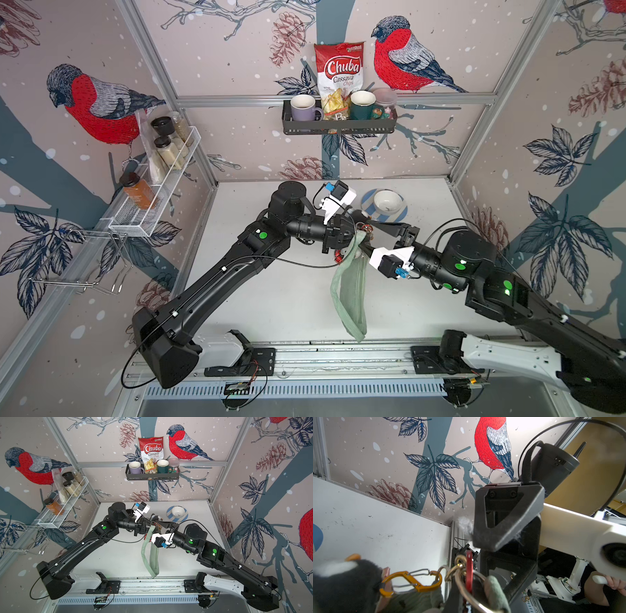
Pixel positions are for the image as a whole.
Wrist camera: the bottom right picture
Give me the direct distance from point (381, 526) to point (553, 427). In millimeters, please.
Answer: It comes to 924 millimeters.
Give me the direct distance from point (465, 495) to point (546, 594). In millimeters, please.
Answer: It comes to 803 millimeters.
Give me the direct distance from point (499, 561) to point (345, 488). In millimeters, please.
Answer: It comes to 795 millimeters.
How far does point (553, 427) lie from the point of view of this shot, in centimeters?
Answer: Looks like 52.6 centimeters.
